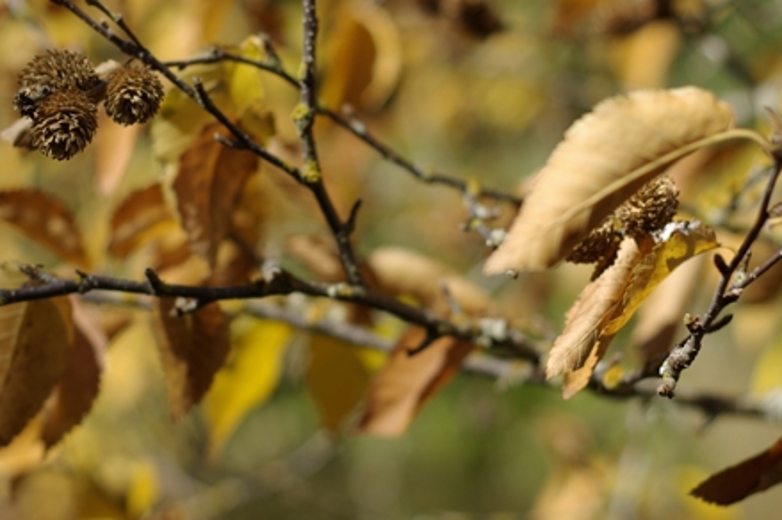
### For this image, determine the depth of the spiky seed pod at (627,223). (Unit: centimeters) Format: JSON
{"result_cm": 21.5}

### depth from camera for pixel (223,109)
(Unit: centimeters) Format: JSON
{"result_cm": 25.8}

### How far is the pale tan leaf at (608,170) from me, looking through this camera? (Unit: centimeters) Format: JSON
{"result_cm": 19.2}

### How much is the distance from the pale tan leaf at (608,170) to the branching twig at (743,251)? (Unit: centimeters) Format: JSON
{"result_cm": 3.1}

### is pixel (382,412) behind pixel (553,235) depth-wise
Format: JSON
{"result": true}

### distance camera the branching twig at (743,251)
(Unit: centimeters) Format: JSON
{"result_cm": 20.4}

### Could you estimate how far pixel (631,123) is from the camera? (Unit: centimeters) Format: JSON
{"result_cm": 19.2}

